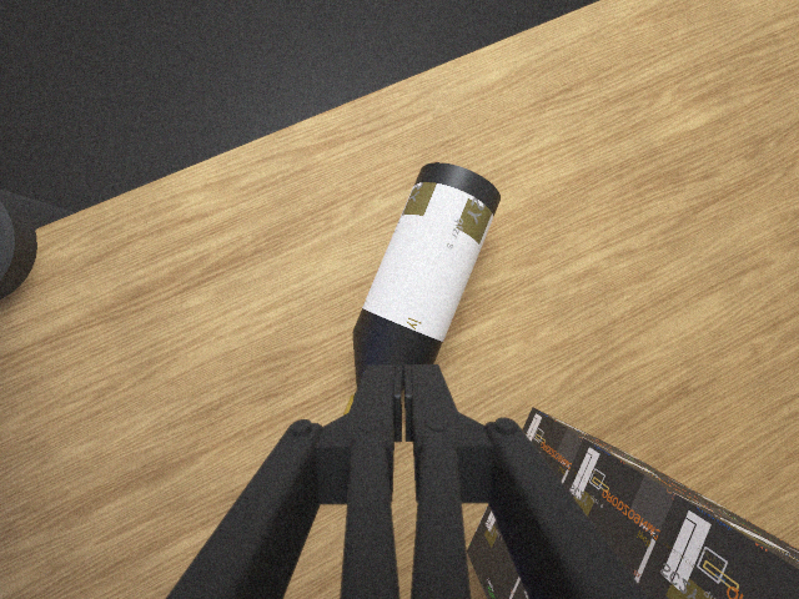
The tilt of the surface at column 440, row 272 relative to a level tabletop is 10°.
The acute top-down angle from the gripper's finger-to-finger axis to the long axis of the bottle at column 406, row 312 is 67°.
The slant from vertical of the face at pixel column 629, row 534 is 0°.
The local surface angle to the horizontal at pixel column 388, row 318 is 26°.
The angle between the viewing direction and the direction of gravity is 7°.
